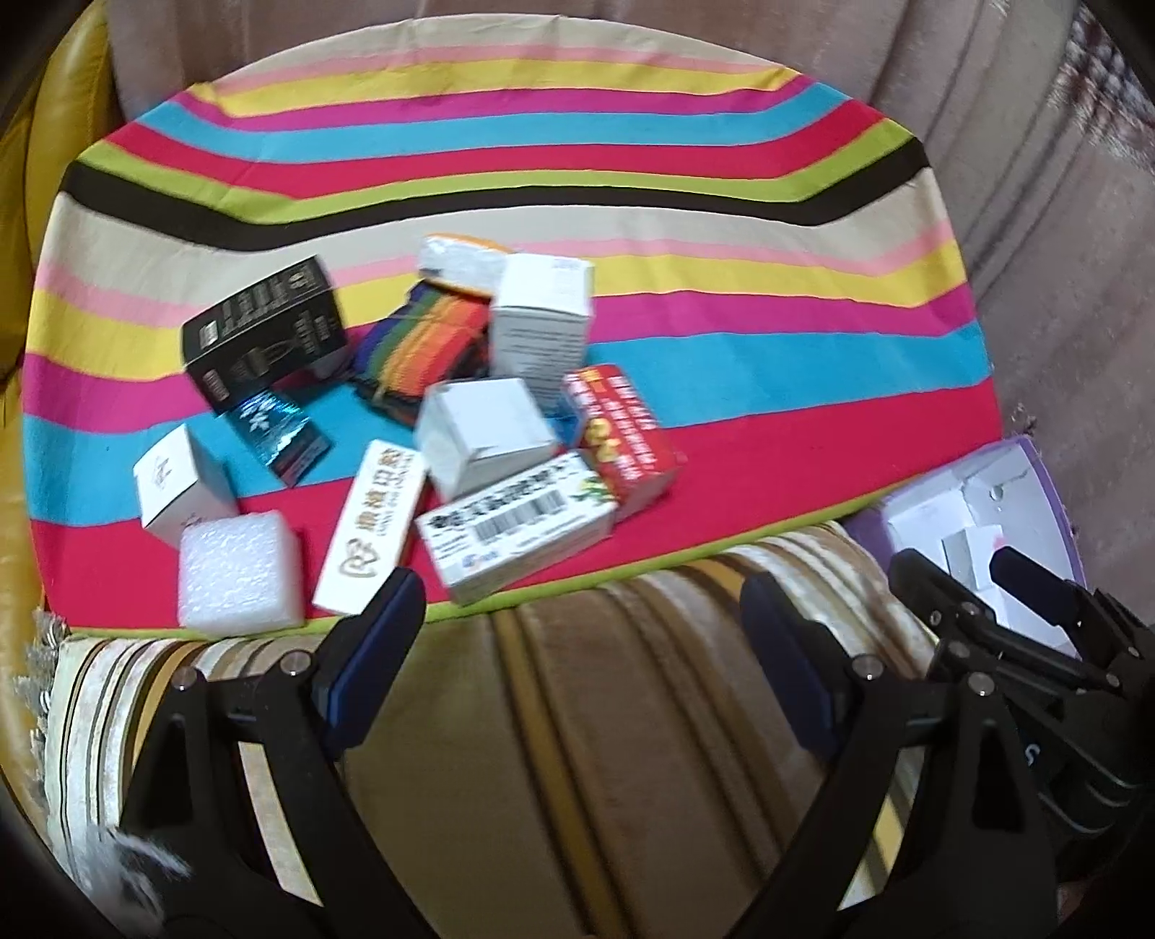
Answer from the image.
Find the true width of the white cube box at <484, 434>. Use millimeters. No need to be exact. 57
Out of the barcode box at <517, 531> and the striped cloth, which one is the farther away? striped cloth
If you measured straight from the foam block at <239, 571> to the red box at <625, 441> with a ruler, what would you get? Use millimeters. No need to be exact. 174
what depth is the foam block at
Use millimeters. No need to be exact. 143
